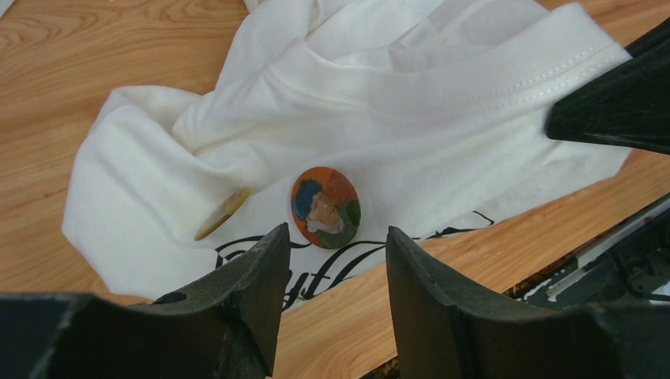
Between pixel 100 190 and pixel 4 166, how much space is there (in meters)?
0.12

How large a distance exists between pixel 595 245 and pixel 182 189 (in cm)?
45.7

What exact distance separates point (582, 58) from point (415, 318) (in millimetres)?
102

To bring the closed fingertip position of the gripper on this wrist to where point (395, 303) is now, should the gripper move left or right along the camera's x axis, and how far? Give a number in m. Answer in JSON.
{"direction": "right", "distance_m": 0.020}

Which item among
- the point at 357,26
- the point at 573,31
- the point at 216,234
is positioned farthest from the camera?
the point at 357,26

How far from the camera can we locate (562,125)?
0.12 meters

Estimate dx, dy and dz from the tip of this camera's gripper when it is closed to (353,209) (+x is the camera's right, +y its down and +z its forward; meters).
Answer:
(0.007, -0.009, 0.019)

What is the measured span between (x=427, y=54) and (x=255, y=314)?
5.19 inches

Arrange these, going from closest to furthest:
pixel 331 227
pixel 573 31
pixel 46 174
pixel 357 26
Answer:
pixel 573 31 < pixel 331 227 < pixel 46 174 < pixel 357 26

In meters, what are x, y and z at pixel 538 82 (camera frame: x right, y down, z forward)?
(0.070, -0.039, 0.120)

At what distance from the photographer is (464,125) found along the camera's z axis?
0.13m

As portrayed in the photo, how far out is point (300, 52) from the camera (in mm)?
179

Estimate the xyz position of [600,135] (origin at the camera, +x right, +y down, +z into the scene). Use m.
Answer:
(0.092, -0.020, 0.120)

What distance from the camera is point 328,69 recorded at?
0.18 m

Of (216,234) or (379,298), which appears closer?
(216,234)

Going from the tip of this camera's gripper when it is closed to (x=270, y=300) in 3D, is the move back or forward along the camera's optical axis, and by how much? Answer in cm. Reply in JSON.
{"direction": "back", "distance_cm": 4.4}

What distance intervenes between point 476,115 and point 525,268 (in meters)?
0.31

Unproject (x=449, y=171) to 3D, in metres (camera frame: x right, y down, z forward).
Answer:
(0.046, -0.009, 0.145)

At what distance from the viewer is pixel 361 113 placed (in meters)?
0.18

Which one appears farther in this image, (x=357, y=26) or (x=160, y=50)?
(x=357, y=26)

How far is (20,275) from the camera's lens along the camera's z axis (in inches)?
9.99

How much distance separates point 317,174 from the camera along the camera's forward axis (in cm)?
17.4

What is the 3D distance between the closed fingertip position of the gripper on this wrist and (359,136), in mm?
53

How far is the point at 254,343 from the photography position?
8.8 centimetres

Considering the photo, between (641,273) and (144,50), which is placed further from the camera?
(641,273)

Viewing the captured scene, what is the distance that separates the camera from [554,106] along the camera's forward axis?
122 mm

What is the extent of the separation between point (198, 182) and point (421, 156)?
14.1 cm
